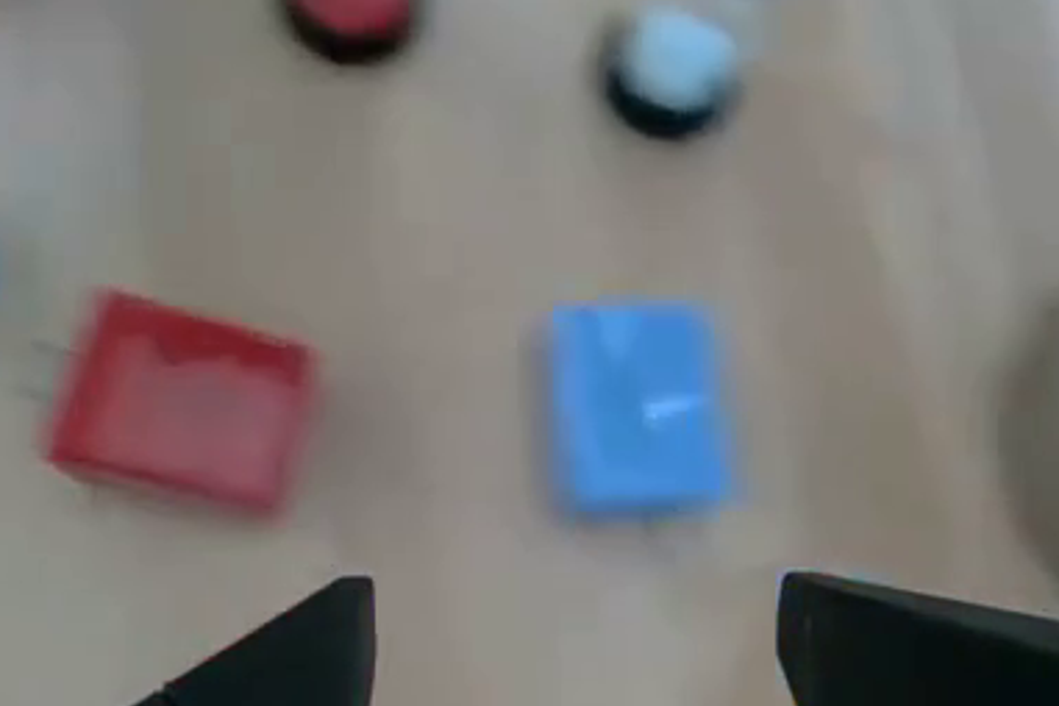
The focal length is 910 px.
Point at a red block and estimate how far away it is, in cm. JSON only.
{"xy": [184, 398], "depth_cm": 22.5}
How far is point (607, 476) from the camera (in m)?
0.241
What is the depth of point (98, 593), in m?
0.235
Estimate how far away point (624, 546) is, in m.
0.264
